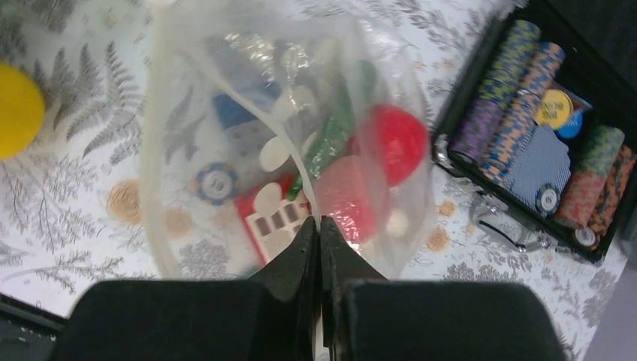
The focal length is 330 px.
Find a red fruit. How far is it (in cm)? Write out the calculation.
Position in the image: (402, 139)
Edge pixels: (389, 105), (412, 172)
Size in the image = √((412 - 389)² + (172 - 105)²) = 71 px
Real size ≈ 7.3 cm
Distance from the camera = focal length · real size / size in the image = 330 · 7.3 / 71 = 33.9 cm
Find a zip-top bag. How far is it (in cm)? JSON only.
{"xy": [188, 113], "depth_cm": 30.2}
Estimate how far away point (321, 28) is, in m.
0.336
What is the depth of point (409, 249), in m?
0.379
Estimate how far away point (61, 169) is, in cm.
27.3
